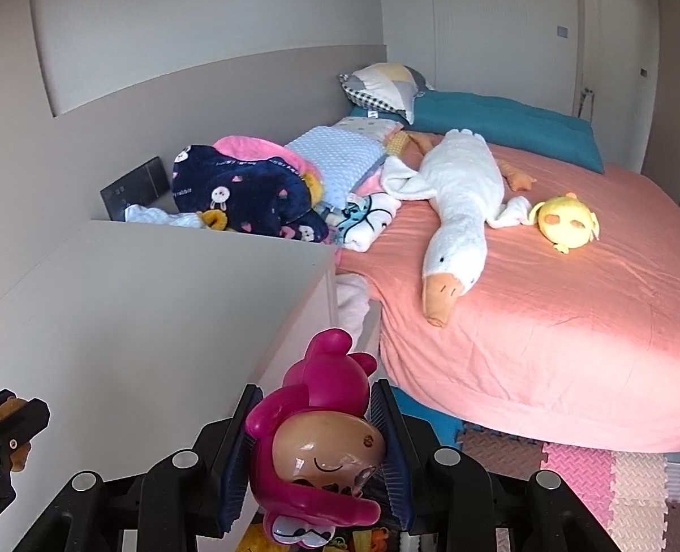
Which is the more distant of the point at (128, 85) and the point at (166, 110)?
Between the point at (166, 110) and the point at (128, 85), the one that lies farther from the camera is the point at (166, 110).
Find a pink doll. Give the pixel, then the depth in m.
(317, 435), 0.087 metres
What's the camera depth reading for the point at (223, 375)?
The point at (223, 375) has a depth from the camera of 0.258 metres.
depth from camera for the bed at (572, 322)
The range from the camera to the bed at (572, 322) is 0.666 metres.
